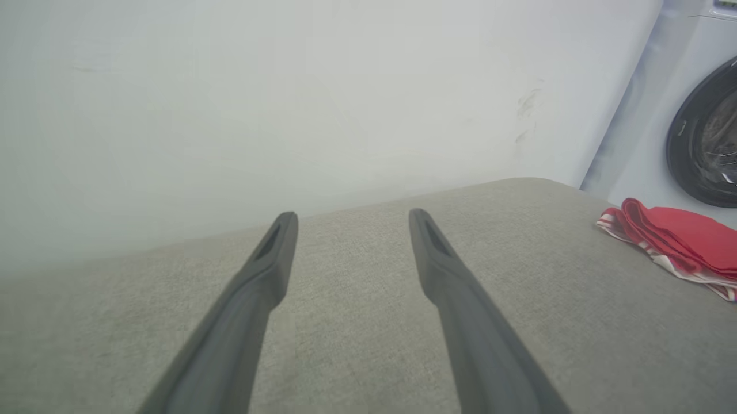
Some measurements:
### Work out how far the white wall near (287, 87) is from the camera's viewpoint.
0.416m

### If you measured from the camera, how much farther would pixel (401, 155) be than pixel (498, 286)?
0.321m

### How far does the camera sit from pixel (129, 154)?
0.360m

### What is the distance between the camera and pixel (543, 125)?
0.755m

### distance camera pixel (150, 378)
0.165m

